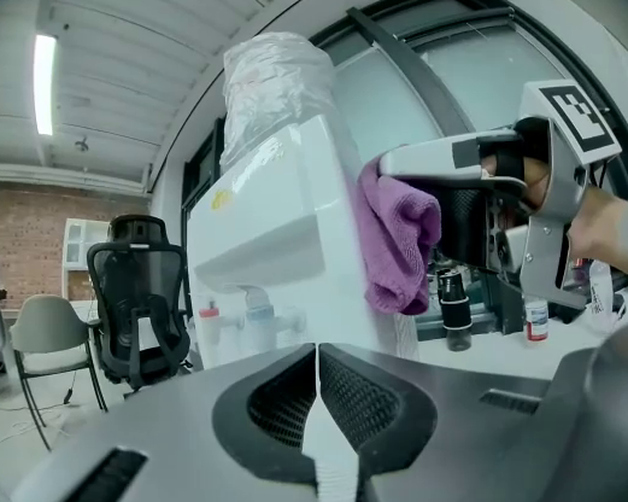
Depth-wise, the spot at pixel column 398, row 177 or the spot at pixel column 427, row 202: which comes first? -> spot at pixel column 427, row 202
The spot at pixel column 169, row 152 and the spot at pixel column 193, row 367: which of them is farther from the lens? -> spot at pixel column 169, row 152
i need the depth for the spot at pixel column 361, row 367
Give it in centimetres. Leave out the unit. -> 7.2
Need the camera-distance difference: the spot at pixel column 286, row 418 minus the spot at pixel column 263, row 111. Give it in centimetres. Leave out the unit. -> -18.8
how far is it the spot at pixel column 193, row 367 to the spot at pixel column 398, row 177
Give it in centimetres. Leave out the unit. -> 148.1
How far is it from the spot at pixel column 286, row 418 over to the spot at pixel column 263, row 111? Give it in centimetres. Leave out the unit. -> 36.6
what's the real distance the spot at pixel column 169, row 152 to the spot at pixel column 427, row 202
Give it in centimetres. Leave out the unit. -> 305.3
